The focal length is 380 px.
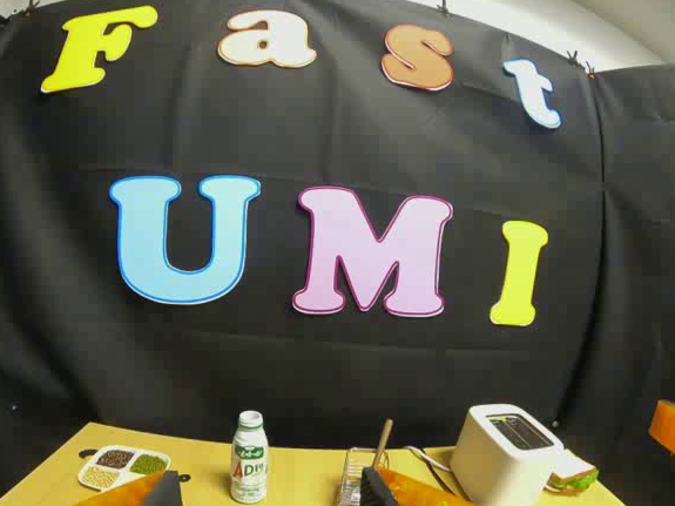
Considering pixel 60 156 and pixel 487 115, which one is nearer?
pixel 60 156

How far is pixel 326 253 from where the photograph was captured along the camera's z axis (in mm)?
819

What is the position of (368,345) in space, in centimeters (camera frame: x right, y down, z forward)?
(7.3, 23.4, 82.3)

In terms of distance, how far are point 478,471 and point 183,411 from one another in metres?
0.644

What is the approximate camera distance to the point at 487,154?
0.888 m

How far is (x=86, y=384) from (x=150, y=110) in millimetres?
749

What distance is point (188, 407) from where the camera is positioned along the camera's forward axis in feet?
2.385

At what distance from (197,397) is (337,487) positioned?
1.264 ft

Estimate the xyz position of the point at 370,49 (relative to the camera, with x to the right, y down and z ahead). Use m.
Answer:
(0.115, -0.615, 0.868)

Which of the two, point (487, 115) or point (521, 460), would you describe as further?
point (487, 115)

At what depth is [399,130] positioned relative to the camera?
0.859m

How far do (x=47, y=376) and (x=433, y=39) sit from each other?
144.8cm

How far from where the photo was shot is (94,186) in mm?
721

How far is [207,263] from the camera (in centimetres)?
76.3

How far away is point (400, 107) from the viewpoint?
0.864 meters

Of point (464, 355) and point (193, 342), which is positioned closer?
point (193, 342)

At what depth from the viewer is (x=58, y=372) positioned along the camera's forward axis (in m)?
0.661

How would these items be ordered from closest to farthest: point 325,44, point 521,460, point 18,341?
1. point 521,460
2. point 18,341
3. point 325,44

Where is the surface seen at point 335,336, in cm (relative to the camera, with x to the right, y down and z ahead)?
(-0.2, 20.8, 81.4)

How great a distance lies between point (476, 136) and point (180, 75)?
0.748 metres

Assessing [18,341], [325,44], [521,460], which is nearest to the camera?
[521,460]

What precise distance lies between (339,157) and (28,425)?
3.516 feet

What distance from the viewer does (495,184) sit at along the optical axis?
0.884 m
